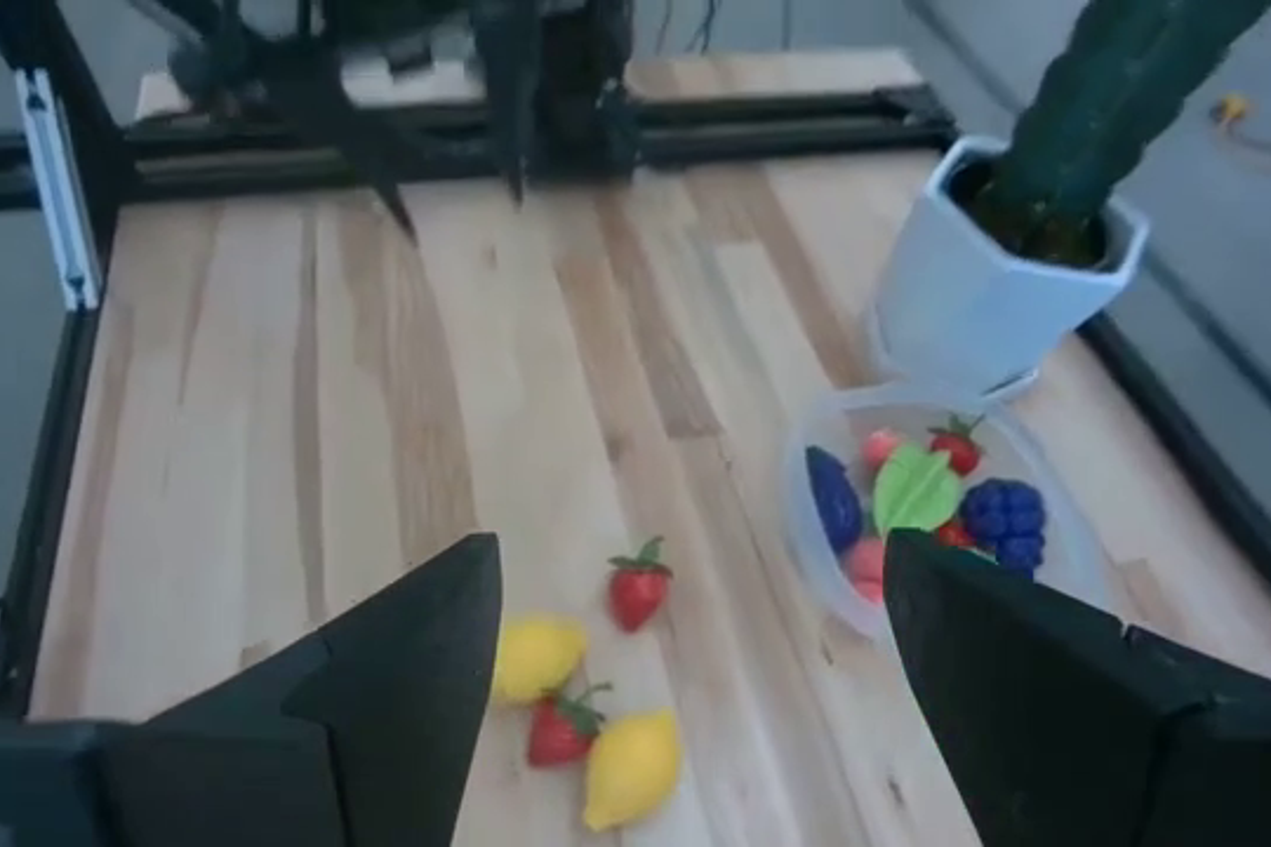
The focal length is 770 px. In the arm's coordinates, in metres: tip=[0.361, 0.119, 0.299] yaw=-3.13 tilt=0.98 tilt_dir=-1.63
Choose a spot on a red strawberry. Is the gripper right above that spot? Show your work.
Red strawberry: pixel (643, 577)
Going straight down, the gripper lands at: (567, 844)
Error right in the picture ≈ 0.034 m
Error up in the picture ≈ 0.129 m
Picture right, in the arm's axes = (cos(yaw), sin(yaw)) = (cos(-3.13), sin(-3.13)) = (-1.000, -0.012)
Picture up, in the arm's axes = (-sin(yaw), cos(yaw)) = (0.012, -1.000)
Move = error right * picture right + error up * picture up = 0.034 * (-1.000, -0.012) + 0.129 * (0.012, -1.000) = (-0.032, -0.129) m
Target = tip + move = (0.361, 0.119) + (-0.032, -0.129) = (0.329, -0.010) m
Distance to move = sqrt((-0.032)^2 + (-0.129)^2) = 0.133 m
Lined up (within 0.02 m)? 0.133 >= 0.02, so no
